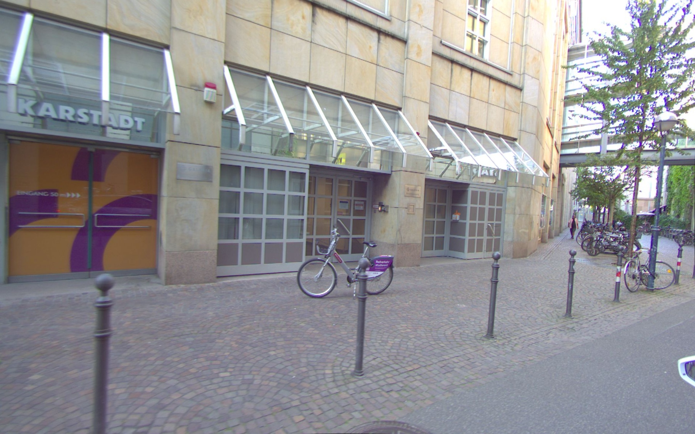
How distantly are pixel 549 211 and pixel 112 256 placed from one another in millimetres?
24240

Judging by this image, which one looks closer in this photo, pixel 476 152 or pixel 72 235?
pixel 72 235

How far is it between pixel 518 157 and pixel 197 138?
33.2 ft

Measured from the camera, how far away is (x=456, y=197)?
1144cm

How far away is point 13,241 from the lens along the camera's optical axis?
573 cm

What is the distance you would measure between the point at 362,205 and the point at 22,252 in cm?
701

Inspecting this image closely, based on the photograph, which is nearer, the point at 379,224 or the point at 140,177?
the point at 140,177

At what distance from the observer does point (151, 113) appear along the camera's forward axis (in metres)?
5.95

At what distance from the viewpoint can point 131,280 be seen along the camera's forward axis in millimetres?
6635

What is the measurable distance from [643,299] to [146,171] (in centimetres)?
1007

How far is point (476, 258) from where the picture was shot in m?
10.9

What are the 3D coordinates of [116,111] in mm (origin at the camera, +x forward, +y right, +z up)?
(4840, -3176, 1407)

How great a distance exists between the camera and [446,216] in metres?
11.8

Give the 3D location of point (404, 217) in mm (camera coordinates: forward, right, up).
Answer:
(9197, 1416, 45)

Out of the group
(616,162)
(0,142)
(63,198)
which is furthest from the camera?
(616,162)

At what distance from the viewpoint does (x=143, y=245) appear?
6.78 metres

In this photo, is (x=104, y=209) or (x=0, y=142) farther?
(x=104, y=209)

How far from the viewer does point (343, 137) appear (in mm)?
8392

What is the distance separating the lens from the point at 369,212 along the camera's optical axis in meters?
9.85

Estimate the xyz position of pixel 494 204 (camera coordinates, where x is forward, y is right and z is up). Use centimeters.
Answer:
(1207, 488, 48)

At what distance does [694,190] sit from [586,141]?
61.8 ft

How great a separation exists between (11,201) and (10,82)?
7.74ft

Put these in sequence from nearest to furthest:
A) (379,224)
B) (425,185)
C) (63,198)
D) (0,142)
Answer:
(0,142) < (63,198) < (379,224) < (425,185)
